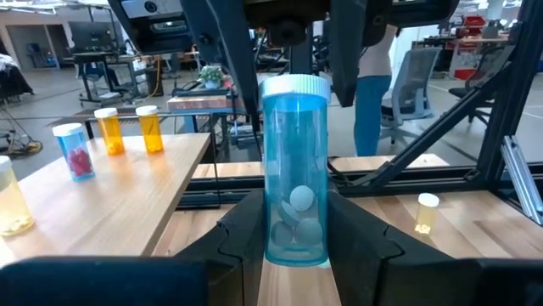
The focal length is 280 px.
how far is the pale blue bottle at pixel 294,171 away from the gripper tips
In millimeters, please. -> About 25 mm.
